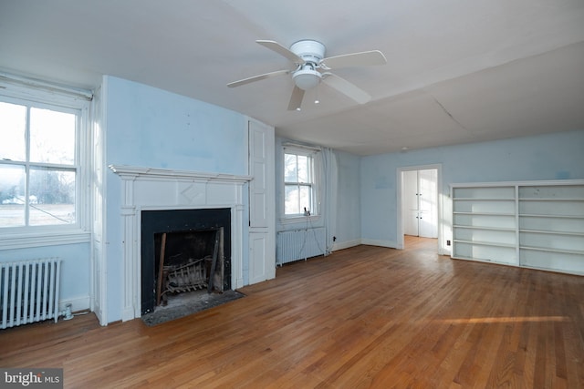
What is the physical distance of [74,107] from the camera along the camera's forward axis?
2980mm

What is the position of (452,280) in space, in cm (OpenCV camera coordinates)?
(255, 137, 406)

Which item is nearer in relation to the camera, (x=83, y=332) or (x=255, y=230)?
(x=83, y=332)

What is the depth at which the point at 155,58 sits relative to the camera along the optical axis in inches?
91.8

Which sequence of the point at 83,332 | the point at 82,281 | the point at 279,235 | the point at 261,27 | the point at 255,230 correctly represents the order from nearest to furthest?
1. the point at 261,27
2. the point at 83,332
3. the point at 82,281
4. the point at 255,230
5. the point at 279,235

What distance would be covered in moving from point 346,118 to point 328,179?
2269 millimetres

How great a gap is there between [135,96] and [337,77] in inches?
87.2

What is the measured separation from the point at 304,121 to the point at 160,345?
338 cm

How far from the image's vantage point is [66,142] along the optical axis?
2.97 metres

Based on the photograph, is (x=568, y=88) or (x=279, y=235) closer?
(x=568, y=88)

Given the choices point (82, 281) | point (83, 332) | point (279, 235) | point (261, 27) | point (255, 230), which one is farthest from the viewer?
point (279, 235)

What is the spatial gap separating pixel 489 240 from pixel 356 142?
3.39m

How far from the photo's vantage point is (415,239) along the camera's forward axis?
8.29m

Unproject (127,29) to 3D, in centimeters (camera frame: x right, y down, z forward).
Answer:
(-125, -126, 193)

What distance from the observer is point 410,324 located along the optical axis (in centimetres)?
263

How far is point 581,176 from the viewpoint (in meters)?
4.48

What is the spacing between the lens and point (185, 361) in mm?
2043

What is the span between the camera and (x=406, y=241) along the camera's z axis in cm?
775

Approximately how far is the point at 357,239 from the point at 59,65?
6.68m

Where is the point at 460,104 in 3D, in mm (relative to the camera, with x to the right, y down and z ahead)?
(2200, -1180, 3324)

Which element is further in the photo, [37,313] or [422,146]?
[422,146]

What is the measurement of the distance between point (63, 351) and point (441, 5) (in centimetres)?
393

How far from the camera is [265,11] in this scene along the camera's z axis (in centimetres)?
171
